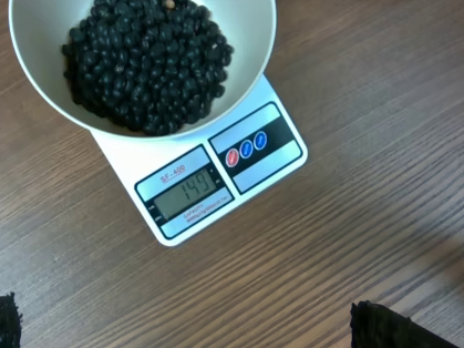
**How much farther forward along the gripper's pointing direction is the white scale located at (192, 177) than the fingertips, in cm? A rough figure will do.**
about 21 cm

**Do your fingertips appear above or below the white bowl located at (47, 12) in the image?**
below

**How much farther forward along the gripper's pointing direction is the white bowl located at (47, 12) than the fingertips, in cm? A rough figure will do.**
about 21 cm

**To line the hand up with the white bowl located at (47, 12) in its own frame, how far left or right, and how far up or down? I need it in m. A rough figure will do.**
0.10 m to the left / 0.07 m up

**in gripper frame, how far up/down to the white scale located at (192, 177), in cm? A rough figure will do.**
5 cm down

